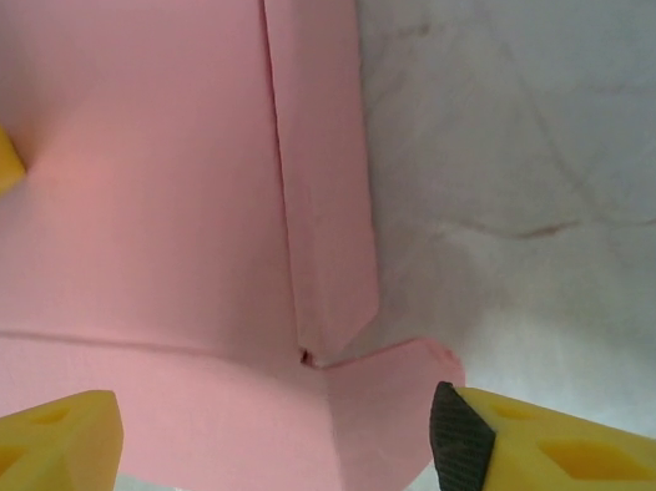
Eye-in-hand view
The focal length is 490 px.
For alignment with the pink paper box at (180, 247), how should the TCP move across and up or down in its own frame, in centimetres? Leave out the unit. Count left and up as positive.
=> (2, 2)
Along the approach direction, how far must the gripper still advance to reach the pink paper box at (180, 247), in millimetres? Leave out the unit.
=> 29
